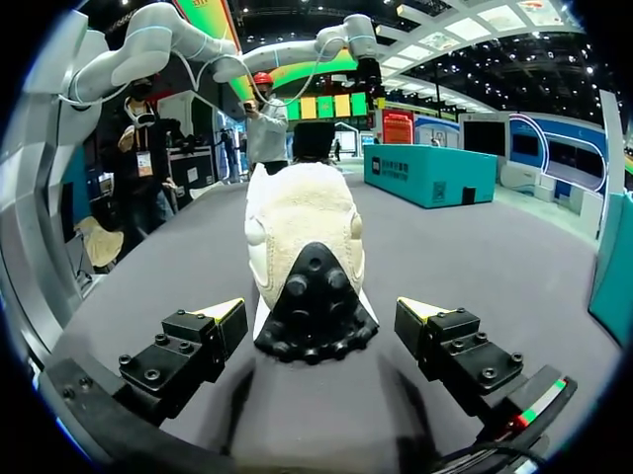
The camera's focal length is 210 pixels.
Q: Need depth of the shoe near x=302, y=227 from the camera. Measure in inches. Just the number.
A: 4.1
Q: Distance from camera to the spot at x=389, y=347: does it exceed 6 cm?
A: yes
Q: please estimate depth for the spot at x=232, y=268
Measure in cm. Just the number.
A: 24.0
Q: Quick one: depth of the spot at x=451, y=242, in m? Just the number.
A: 0.274
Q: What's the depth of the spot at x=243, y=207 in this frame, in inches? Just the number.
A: 19.5
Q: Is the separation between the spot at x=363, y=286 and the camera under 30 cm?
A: yes
